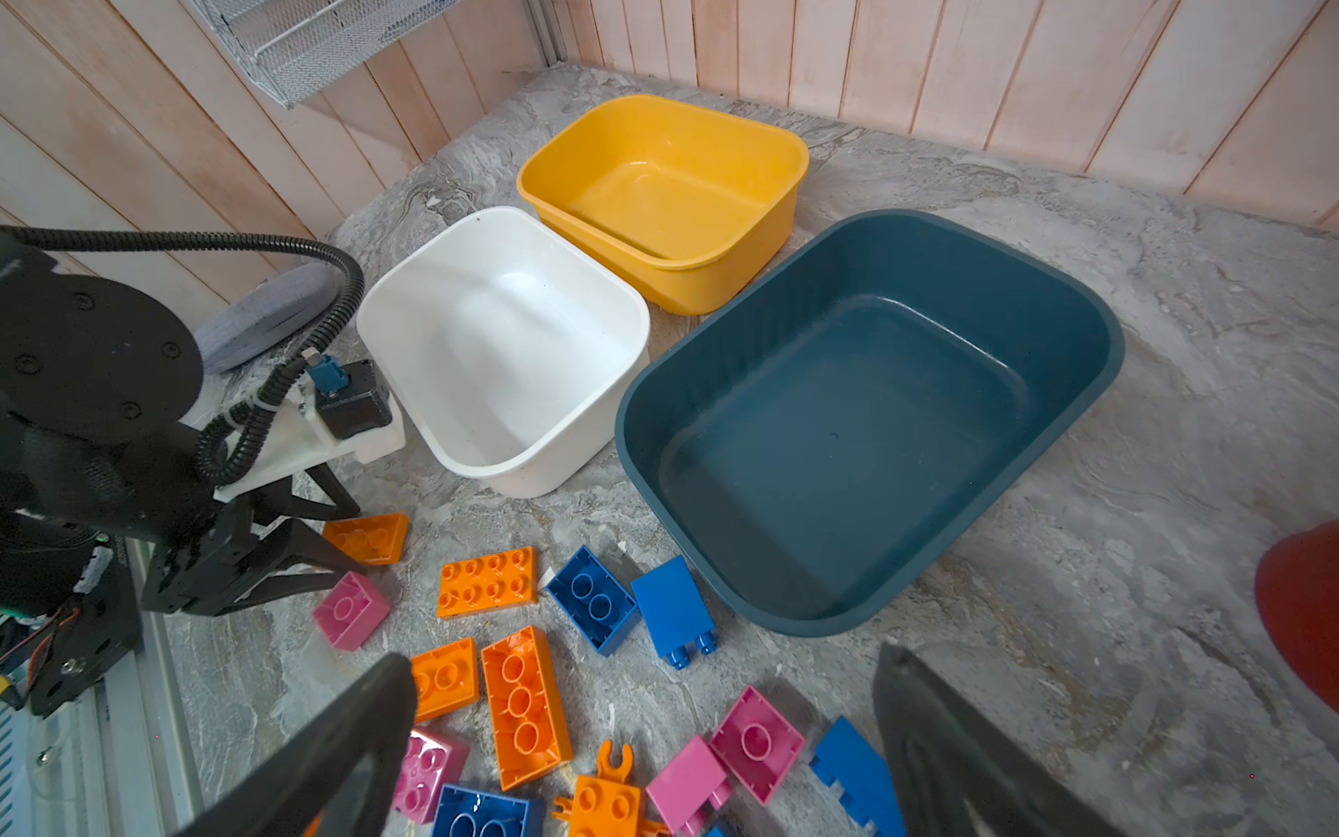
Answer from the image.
Question: From where the camera sits, is the white container seen at (504,333) closer or farther than the blue brick seen at (681,626)?
Answer: Farther.

Question: Would the blue brick seen at (681,626) be too wide for fingers opened to 2 cm?
Answer: Yes.

Question: Across the image, toward the white container seen at (504,333), which way does the dark teal tub seen at (830,428) need to go? Left or right?
Answer: Left.

Question: With respect to the camera, is the yellow tub seen at (667,184) moved farther or closer when it's brought to the dark teal tub seen at (830,428)?
Answer: Closer.

